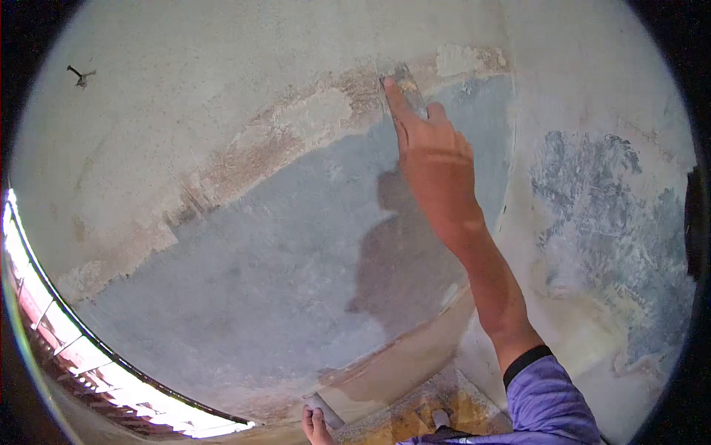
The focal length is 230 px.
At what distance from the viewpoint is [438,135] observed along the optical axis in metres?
0.19

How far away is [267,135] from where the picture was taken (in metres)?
0.21

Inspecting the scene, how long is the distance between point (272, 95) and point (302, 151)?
72 mm

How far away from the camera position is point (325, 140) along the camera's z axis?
24.2cm

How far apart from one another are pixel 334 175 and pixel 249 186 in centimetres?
10.0

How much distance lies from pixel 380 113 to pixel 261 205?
17.9 cm

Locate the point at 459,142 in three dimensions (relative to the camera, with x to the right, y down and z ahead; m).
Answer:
(0.099, -0.078, 0.192)

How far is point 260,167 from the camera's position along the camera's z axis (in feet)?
0.72

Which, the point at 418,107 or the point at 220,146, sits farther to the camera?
the point at 418,107

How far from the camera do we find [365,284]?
1.281ft

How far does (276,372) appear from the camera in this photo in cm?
39.8

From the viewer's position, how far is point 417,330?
2.078 feet

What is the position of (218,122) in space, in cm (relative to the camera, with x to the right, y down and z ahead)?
(-13.3, -9.8, 17.5)

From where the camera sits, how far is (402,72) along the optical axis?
0.717 ft

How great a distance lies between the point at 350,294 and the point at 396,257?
0.10m

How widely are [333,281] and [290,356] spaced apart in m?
0.21

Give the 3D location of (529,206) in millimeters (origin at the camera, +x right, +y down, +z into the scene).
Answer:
(469, -48, 481)

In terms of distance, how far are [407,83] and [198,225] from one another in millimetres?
287

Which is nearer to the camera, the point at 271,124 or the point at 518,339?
the point at 271,124

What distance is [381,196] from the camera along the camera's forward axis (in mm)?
320
